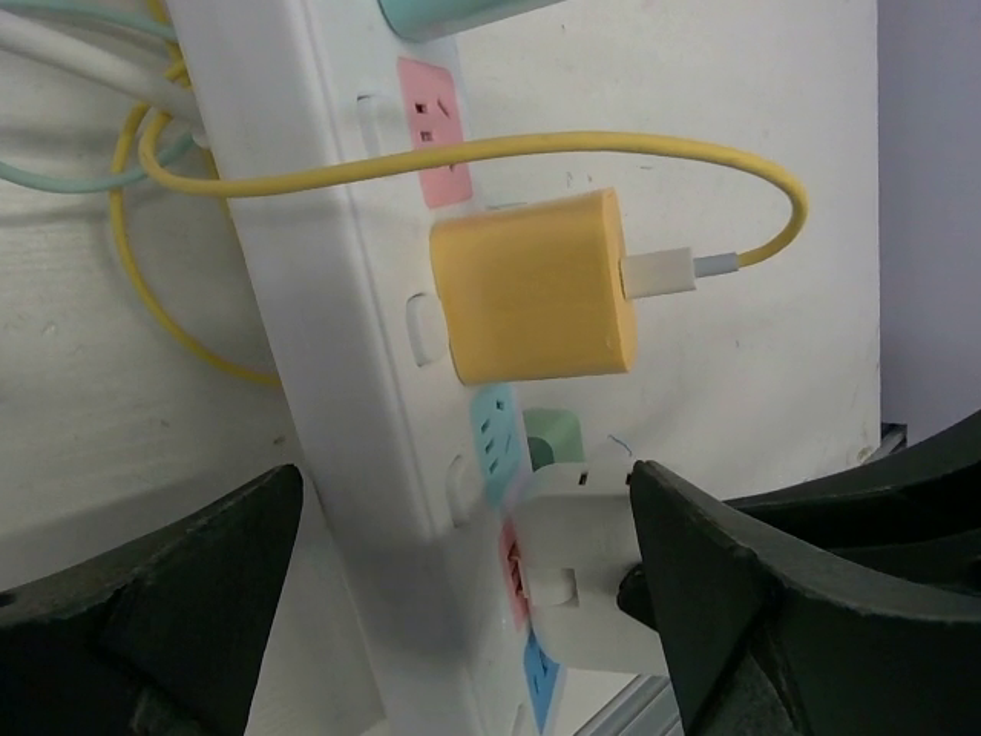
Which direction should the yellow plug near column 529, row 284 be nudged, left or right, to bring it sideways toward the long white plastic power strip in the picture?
left
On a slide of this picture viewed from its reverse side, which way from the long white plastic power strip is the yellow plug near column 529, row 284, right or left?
left
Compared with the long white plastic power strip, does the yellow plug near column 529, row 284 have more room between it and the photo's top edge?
yes
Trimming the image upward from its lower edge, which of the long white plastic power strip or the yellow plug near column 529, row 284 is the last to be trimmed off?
the long white plastic power strip
